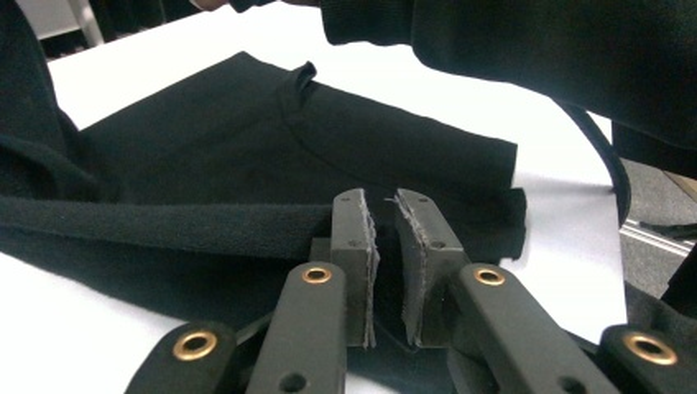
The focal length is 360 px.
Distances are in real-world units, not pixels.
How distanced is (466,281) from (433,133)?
10.66 inches

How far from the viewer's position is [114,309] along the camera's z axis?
0.18 meters

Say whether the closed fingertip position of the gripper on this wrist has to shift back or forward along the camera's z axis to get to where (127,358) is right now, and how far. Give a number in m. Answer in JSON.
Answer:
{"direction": "forward", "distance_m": 0.054}

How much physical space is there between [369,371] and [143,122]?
26.9 cm

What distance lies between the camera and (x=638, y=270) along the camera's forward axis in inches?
41.86

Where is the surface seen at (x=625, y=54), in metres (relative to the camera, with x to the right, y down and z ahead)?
(0.137, -0.069, 0.173)

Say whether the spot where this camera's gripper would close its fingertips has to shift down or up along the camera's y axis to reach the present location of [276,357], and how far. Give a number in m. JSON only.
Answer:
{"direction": "down", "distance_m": 0.017}

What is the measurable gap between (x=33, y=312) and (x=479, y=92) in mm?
421

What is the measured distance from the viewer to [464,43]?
18.4 centimetres

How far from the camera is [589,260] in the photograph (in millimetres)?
235

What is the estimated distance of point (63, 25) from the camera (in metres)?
1.41

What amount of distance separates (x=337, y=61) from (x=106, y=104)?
0.818 ft

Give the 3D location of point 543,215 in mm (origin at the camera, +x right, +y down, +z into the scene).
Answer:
(146, 15, 263)

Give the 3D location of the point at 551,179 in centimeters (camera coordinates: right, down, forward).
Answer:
(17.2, -1.4, 29.7)

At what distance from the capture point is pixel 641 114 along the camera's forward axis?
190mm

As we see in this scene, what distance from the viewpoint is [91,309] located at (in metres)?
0.18

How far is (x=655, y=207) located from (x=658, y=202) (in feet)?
0.14

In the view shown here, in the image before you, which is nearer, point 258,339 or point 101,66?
point 258,339

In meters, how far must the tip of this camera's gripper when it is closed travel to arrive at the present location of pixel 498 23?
0.13

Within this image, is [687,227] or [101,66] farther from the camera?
[687,227]

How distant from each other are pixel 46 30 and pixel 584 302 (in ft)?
6.25

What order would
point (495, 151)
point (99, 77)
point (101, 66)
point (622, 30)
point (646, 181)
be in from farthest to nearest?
point (646, 181)
point (101, 66)
point (99, 77)
point (495, 151)
point (622, 30)

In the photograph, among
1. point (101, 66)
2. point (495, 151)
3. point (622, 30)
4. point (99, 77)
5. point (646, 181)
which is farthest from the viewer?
point (646, 181)

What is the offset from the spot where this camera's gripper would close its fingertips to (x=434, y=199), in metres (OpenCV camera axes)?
(0.054, -0.004, 0.150)

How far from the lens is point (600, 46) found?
0.567ft

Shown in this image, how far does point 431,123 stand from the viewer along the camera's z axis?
0.34 metres

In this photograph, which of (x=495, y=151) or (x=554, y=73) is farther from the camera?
(x=495, y=151)
